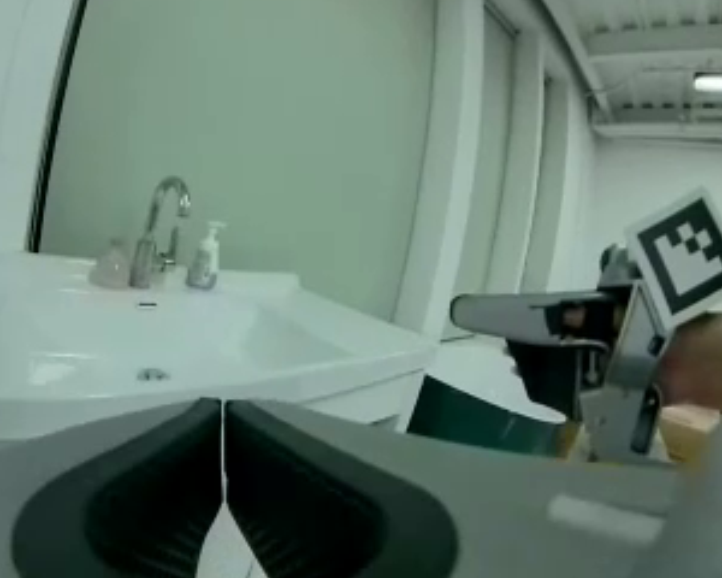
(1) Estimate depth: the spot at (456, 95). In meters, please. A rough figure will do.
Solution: roughly 1.68 meters
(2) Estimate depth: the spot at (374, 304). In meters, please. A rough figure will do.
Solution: roughly 1.72 meters
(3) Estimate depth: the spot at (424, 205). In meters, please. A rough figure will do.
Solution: roughly 1.79 meters
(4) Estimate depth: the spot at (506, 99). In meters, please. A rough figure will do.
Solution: roughly 2.44 meters
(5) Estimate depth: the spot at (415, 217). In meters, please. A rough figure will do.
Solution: roughly 1.81 meters
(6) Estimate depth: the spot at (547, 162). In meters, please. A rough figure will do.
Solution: roughly 3.10 meters
